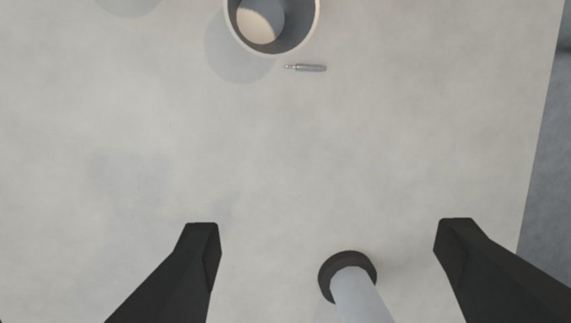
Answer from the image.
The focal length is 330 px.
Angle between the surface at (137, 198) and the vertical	90°
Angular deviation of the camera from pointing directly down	21°
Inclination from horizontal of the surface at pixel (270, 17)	0°
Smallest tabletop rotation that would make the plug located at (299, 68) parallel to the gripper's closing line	5°
